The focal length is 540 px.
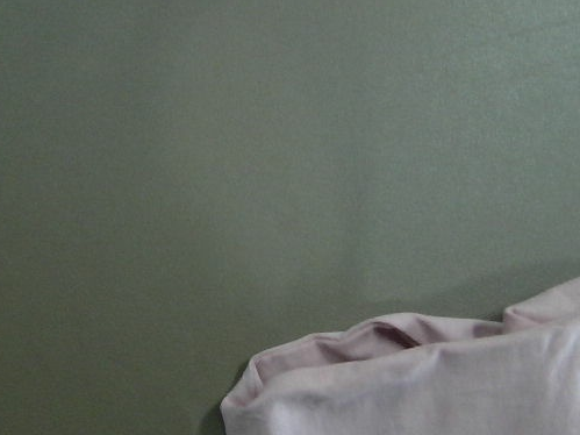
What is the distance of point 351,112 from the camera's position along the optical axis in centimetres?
19.6

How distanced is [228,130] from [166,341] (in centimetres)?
7.5

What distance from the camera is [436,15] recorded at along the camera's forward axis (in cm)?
20.7

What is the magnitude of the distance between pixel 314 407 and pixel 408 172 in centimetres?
8.8

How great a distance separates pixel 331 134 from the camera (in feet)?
0.637

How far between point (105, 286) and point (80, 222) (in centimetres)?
2.3

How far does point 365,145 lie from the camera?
19.5cm

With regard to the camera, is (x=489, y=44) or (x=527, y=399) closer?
(x=527, y=399)

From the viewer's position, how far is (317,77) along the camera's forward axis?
197mm

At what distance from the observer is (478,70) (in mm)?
206

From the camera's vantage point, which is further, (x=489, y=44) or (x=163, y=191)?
(x=489, y=44)

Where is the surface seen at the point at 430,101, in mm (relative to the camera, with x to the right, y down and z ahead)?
(51, -42, 201)

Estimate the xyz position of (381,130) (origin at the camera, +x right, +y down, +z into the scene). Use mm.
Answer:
(33, -31, 197)

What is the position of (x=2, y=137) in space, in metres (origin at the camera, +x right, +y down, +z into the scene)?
(-0.096, -0.027, 0.178)

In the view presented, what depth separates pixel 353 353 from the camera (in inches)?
7.21

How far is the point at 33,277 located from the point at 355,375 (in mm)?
109

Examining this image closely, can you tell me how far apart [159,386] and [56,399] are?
0.033m

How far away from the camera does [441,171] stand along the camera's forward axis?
198 mm

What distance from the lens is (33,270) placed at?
17.3cm

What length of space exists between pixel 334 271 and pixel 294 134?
1.98 inches
